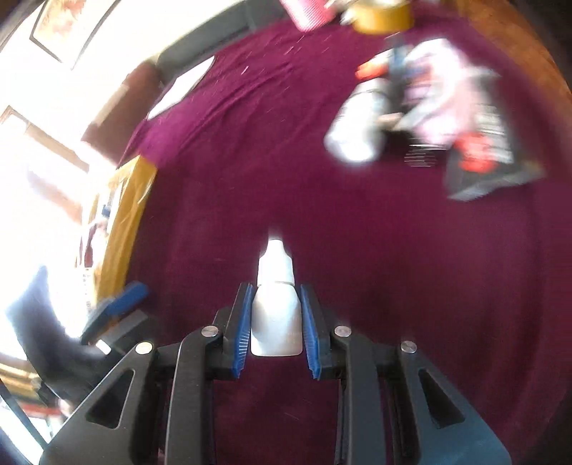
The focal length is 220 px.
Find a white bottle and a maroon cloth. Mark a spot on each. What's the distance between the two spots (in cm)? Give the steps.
White bottle: at (277, 310), depth ≈ 10.0 cm
Maroon cloth: at (404, 275), depth ≈ 12.0 cm
Offset in the image plane ≈ 8.1 cm
Depth offset = 12.0 − 10.0 = 2.0 cm
Total distance = √(offset in the image plane² + depth offset²) = √(8.1² + 2.0²) = 8.3 cm
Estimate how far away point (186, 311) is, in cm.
19.4
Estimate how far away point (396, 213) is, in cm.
13.5
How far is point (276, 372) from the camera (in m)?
0.135
